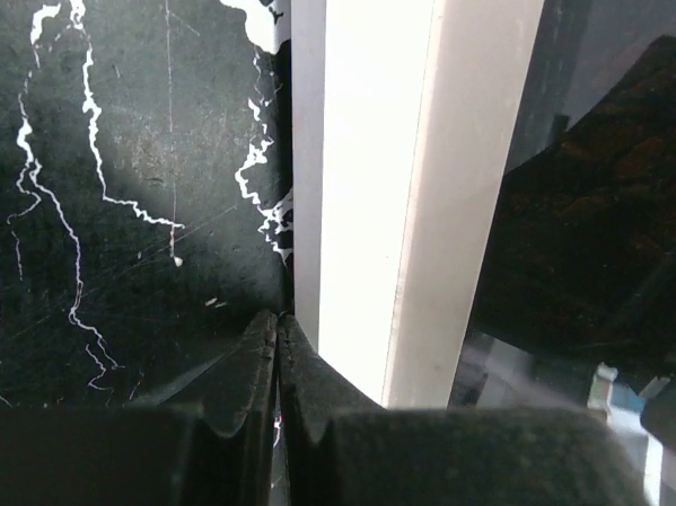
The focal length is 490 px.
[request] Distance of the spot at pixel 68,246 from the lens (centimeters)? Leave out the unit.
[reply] 9.8
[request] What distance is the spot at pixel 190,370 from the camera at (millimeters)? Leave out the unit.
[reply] 137
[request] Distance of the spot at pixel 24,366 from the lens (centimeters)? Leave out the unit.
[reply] 10.4
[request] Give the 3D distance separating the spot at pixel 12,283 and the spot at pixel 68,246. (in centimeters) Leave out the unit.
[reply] 1.3
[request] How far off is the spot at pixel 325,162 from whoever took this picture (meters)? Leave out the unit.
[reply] 0.124
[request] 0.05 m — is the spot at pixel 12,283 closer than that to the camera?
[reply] no
